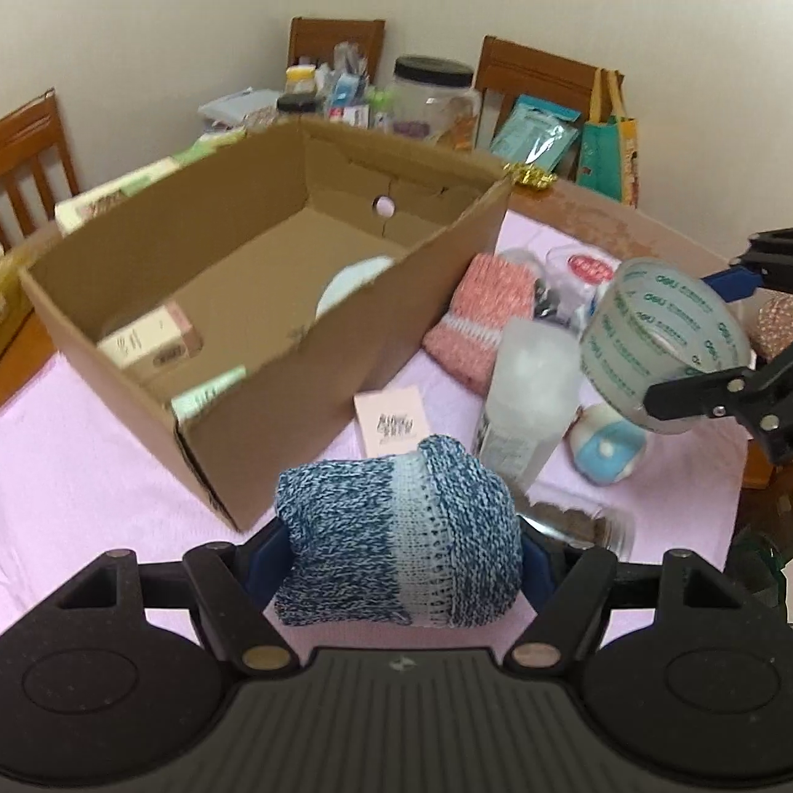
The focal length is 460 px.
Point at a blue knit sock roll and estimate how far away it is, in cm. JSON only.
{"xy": [401, 542], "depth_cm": 11.8}
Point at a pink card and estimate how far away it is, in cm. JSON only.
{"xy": [389, 425], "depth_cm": 25.7}
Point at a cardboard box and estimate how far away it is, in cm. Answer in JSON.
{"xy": [259, 394], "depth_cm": 18.5}
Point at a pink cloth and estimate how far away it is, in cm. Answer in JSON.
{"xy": [38, 480], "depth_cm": 24.5}
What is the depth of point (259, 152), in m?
0.349
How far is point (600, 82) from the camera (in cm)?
77.7
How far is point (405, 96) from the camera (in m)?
0.431
